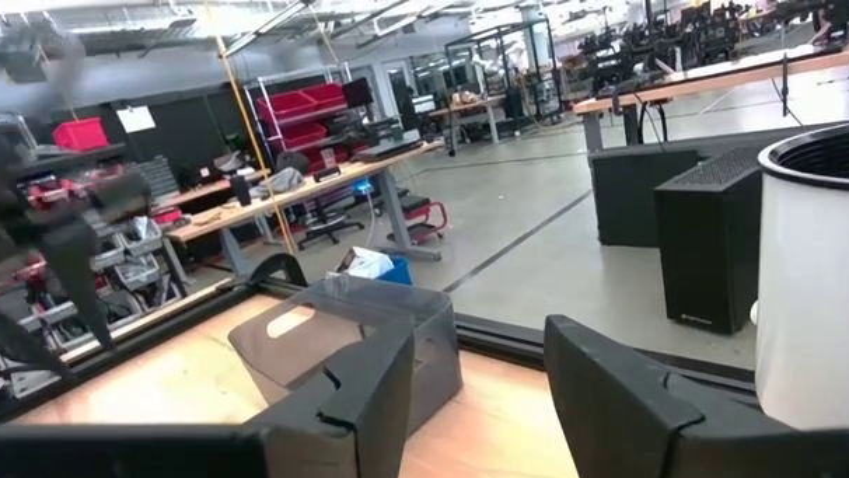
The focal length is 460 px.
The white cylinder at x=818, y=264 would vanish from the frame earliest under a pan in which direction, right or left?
left
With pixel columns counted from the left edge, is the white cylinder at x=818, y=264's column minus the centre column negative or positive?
positive
